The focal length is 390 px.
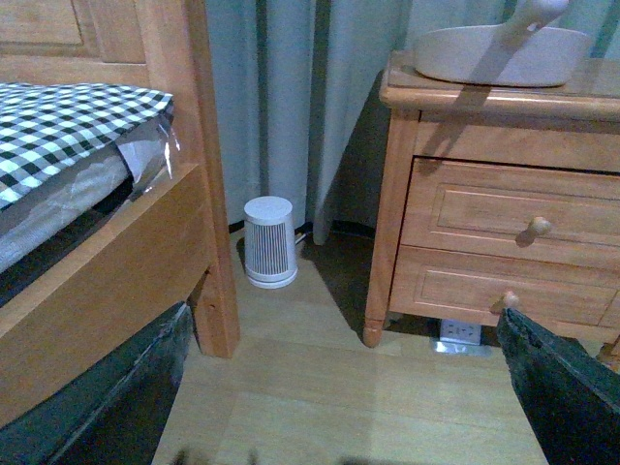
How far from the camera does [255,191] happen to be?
40.38 inches

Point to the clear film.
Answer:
(145, 159)

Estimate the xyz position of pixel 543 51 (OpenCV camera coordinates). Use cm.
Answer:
(27.4, -21.7, 44.8)

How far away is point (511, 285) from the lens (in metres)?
0.585

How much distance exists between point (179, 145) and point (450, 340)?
61.9 cm

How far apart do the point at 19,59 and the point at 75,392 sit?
1.832 feet

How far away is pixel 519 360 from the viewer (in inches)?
3.59

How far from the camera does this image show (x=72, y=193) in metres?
0.333

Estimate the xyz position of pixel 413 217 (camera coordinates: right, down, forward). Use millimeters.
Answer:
(152, -30, 569)

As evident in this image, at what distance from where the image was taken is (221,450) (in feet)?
1.951

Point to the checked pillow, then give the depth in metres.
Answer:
[57, 116], 0.332 metres

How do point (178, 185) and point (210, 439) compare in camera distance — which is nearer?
point (178, 185)

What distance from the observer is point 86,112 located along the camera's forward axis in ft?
1.173

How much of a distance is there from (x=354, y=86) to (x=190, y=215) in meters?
0.515

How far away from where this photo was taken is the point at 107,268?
325 millimetres

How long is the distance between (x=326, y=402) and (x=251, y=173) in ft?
1.923

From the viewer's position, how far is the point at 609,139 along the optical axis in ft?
1.499

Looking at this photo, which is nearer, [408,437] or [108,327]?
[108,327]

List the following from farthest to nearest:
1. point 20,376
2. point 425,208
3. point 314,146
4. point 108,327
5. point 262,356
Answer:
point 314,146, point 262,356, point 425,208, point 108,327, point 20,376
